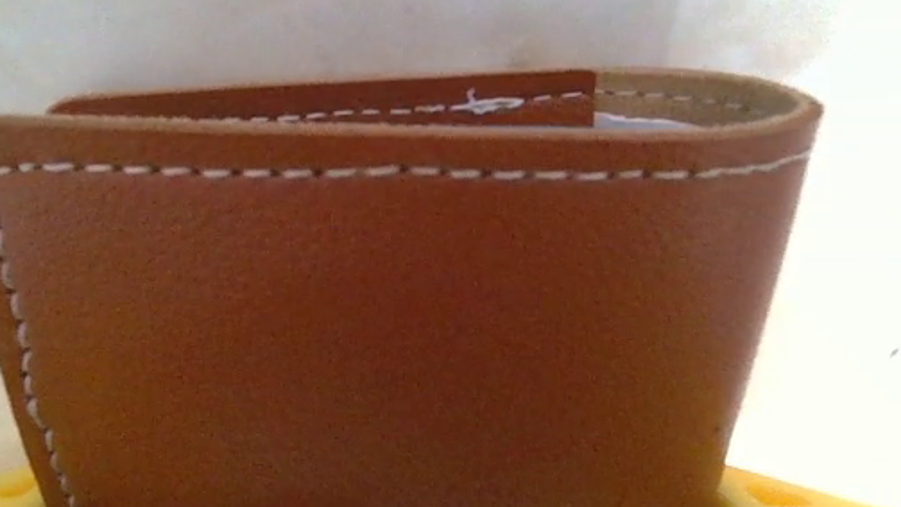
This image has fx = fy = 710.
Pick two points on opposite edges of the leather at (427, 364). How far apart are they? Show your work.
True span ≈ 7.4 cm
Opposite edges: (0, 364), (749, 364)
Span in the image = 749 - 0 = 749 px
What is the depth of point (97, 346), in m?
0.065
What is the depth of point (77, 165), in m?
0.059
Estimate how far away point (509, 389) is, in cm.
6.5
